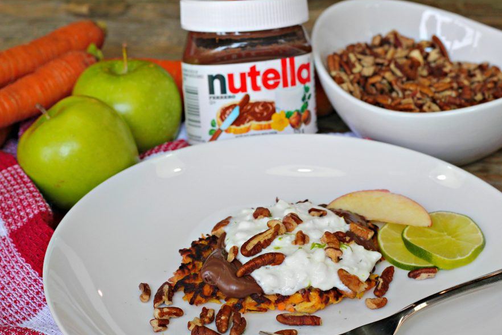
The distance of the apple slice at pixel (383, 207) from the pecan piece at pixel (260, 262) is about ten centimetres.
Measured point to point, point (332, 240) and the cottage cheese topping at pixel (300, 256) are two centimetres apart.
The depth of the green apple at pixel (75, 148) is fifty-four centimetres.
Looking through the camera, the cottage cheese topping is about forty-five centimetres away.
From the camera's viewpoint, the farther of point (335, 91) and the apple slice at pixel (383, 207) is point (335, 91).
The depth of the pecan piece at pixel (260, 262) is forty-four centimetres.
